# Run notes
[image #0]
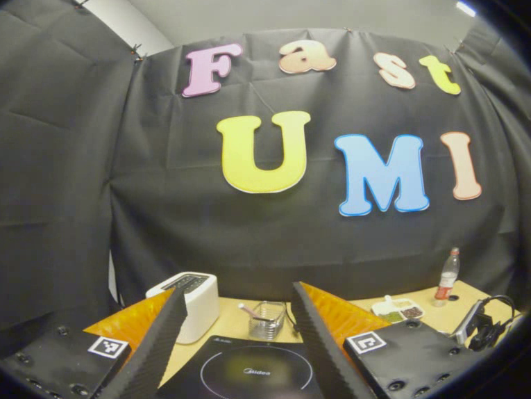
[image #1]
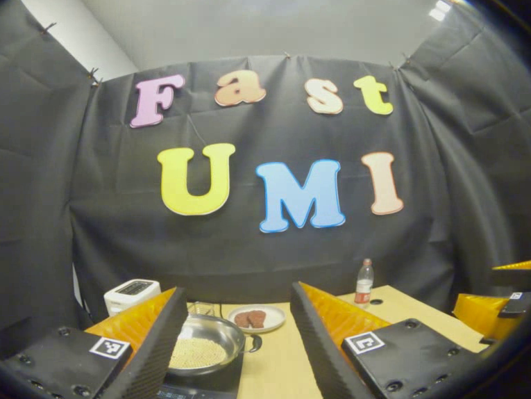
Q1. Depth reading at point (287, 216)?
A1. 0.930 meters.

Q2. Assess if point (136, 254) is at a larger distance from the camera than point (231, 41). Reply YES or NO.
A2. NO.

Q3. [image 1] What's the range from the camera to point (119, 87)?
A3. 0.986 meters.

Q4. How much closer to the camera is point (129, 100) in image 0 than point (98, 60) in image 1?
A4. 0.467 meters.

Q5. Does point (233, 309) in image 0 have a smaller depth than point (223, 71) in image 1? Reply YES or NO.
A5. YES.

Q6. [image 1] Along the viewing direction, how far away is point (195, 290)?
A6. 0.847 meters.

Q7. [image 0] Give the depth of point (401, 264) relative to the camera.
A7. 0.684 meters.

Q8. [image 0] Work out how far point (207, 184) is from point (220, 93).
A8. 0.469 meters.

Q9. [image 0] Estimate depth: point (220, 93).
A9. 0.855 meters.

